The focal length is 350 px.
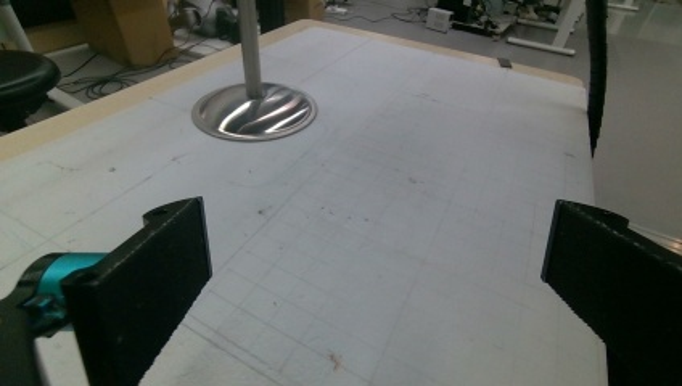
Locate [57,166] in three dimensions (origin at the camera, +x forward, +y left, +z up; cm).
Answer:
(32.9, 27.0, 2.5)

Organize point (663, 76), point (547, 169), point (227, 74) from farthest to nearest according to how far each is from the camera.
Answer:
1. point (663, 76)
2. point (227, 74)
3. point (547, 169)

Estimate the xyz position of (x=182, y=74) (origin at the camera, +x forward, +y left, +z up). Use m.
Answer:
(0.501, 0.229, 0.171)

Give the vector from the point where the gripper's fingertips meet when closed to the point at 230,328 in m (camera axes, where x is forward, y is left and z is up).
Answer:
(0.104, 0.079, -0.077)

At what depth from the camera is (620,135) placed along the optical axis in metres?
1.793

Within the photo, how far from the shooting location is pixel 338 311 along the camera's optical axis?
231 millimetres

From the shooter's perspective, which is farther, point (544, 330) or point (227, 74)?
point (227, 74)

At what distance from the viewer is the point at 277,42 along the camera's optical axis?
2.040 ft

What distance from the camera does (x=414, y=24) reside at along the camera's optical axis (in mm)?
3113

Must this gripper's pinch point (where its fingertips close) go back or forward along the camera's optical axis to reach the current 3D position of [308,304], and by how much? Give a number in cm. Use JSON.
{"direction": "forward", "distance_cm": 12.0}

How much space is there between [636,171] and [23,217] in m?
2.031

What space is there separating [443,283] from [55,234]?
296 millimetres

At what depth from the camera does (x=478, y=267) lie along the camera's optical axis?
0.265 metres

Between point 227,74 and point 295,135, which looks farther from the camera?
point 227,74

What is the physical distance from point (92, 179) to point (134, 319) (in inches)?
12.50

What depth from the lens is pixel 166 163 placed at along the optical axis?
341 mm

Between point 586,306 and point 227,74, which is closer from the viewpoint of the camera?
point 586,306

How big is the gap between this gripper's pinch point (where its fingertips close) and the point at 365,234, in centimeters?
17.3

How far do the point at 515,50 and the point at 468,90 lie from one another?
270.6 centimetres

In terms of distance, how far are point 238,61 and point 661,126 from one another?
2360mm

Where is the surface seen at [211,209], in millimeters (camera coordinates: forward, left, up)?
(296, 110, -14)

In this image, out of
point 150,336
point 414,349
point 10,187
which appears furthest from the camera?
point 10,187

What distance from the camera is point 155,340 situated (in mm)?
71

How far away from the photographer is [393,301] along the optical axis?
239mm

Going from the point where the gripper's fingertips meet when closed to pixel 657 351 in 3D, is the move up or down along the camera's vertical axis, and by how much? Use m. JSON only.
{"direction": "down", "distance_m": 0.019}

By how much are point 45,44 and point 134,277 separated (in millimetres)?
2775

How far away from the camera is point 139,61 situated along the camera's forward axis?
1.997 m
